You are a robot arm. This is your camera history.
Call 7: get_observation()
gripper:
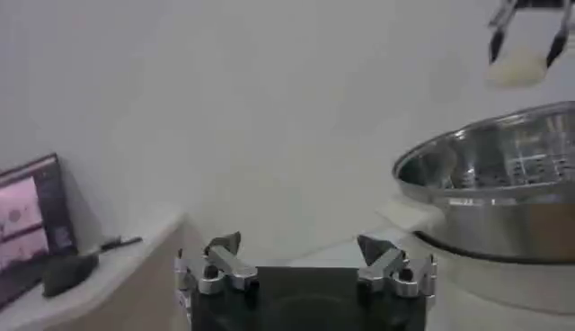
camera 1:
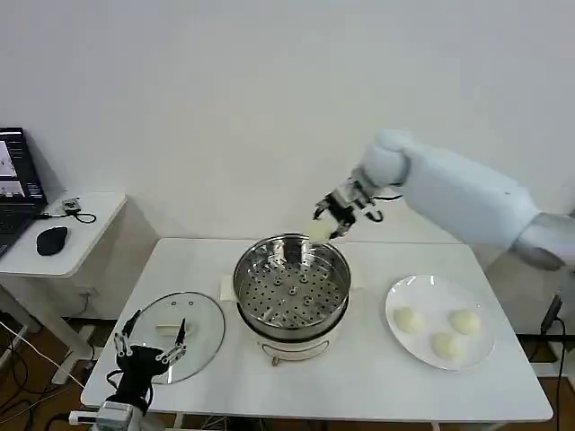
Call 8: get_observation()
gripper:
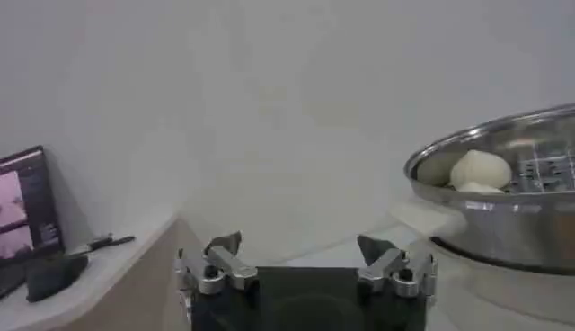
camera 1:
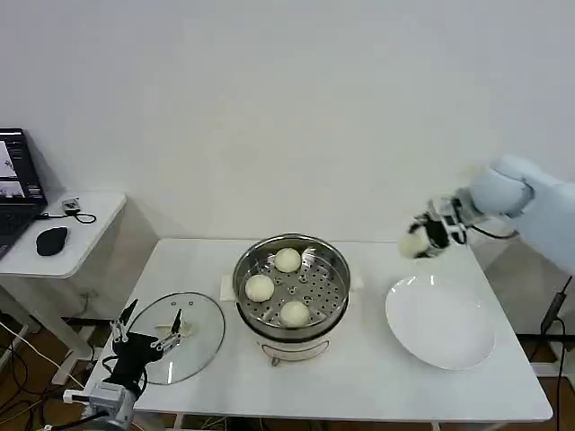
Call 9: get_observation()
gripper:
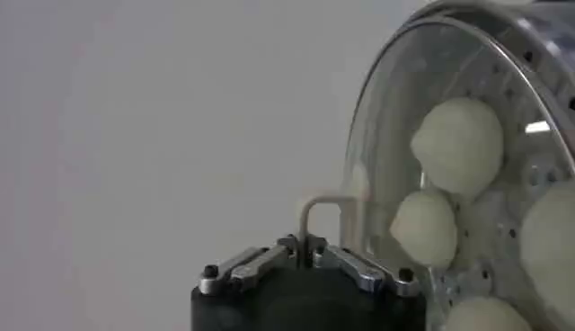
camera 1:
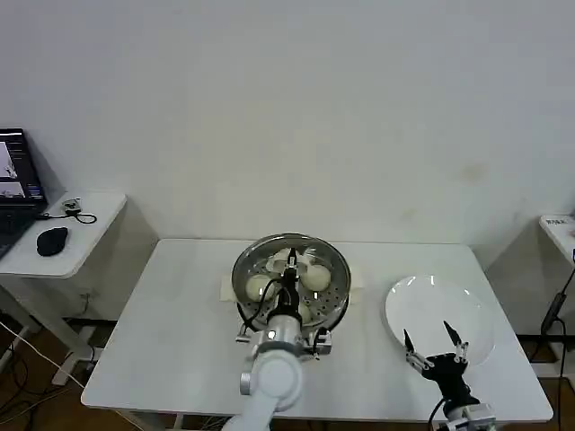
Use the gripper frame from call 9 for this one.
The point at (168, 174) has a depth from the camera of fifty-three centimetres.
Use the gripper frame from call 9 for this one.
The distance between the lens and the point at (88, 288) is fifty-five centimetres.
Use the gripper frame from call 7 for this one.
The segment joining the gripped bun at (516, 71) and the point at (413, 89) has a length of twenty-five centimetres.
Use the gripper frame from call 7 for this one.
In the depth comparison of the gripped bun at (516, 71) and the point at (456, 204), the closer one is the point at (456, 204).
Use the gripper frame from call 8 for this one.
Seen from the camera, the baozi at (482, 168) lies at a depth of forty-one centimetres.
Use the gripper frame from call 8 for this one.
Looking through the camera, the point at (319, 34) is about sixty-two centimetres away.
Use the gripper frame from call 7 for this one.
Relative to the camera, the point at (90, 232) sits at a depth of seventy-seven centimetres.
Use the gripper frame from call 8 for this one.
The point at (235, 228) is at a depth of seventy-two centimetres.
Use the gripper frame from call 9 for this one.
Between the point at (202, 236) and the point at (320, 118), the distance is thirty centimetres.
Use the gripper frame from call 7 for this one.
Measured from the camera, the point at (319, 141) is sixty-nine centimetres away.
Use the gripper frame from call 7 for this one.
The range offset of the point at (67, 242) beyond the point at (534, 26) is twelve centimetres.
